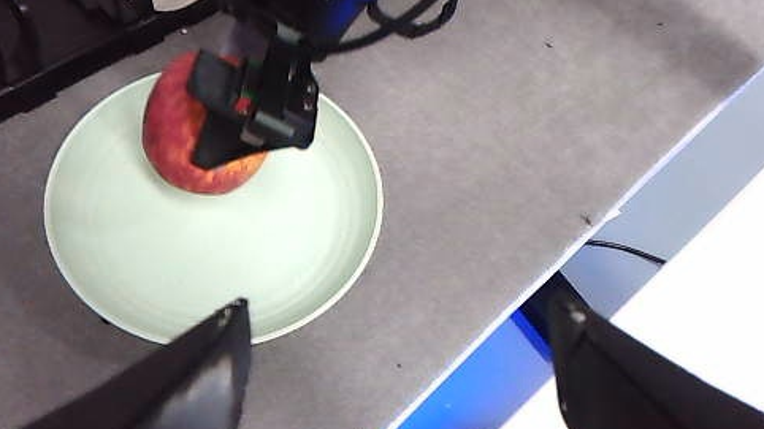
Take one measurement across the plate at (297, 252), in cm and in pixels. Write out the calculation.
Real size: about 19.7 cm
Edge pixels: (44, 192), (377, 240)
Size in pixels = sqrt((377 - 44)^2 + (240 - 192)^2) = 336 px
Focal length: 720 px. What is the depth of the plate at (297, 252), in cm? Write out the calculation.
Depth = focal length * real size / size in pixels = 720 * 19.7 / 336 = 42.2 cm
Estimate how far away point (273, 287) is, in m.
0.437
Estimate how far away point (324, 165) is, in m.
0.481
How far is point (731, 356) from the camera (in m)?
0.482
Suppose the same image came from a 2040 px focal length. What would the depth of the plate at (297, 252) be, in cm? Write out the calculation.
Depth = focal length * real size / size in pixels = 2040 * 19.7 / 336 = 119.6 cm
